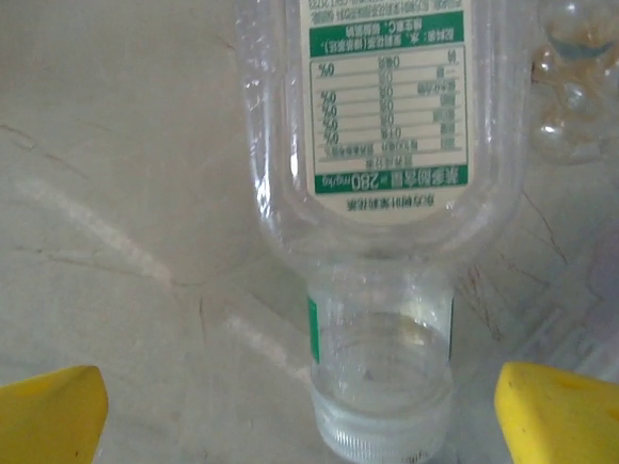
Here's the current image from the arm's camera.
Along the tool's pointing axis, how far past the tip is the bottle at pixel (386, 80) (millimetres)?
Roughly 9 millimetres.
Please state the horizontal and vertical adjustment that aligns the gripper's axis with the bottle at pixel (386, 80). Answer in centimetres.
Right 1.5 centimetres; up 6.3 centimetres.
